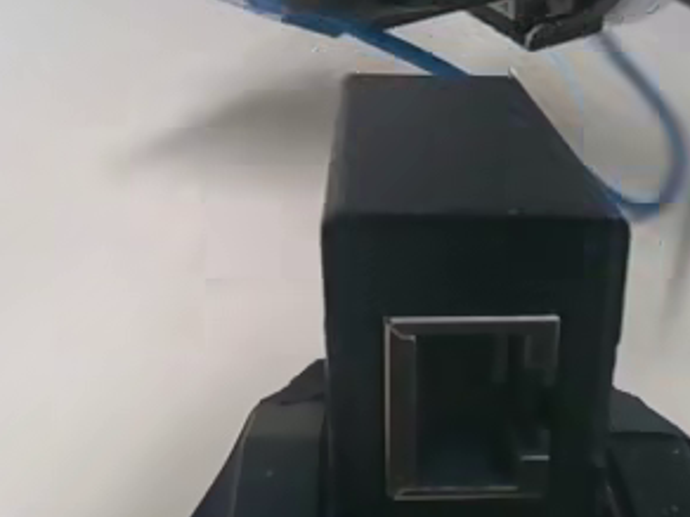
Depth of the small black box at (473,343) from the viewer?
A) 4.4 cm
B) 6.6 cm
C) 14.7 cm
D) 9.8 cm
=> B
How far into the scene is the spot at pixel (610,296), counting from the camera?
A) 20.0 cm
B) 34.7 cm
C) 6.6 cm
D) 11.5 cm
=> C
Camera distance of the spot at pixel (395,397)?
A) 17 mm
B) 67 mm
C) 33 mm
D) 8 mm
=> B
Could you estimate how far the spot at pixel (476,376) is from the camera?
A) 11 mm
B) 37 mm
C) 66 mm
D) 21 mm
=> C
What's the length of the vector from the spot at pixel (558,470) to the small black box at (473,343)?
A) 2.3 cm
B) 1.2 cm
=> B
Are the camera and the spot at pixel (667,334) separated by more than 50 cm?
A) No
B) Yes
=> A
